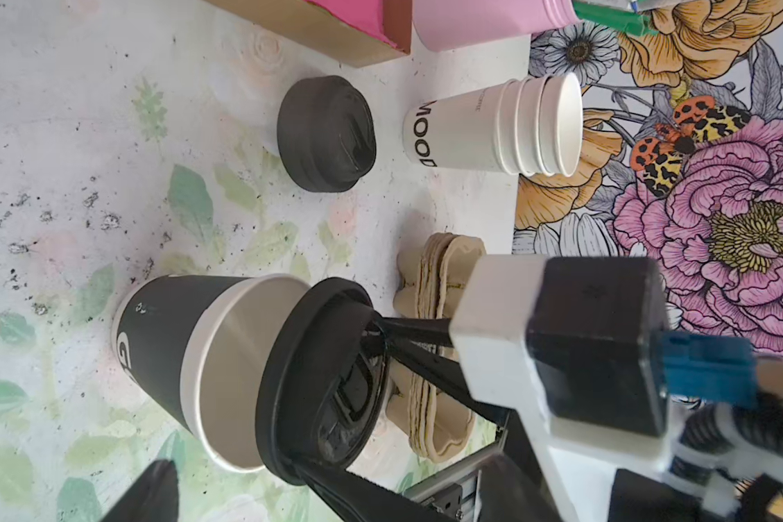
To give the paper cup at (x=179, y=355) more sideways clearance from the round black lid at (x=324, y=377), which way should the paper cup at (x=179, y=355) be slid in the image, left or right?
Left.

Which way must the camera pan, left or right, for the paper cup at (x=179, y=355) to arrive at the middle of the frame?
Left.

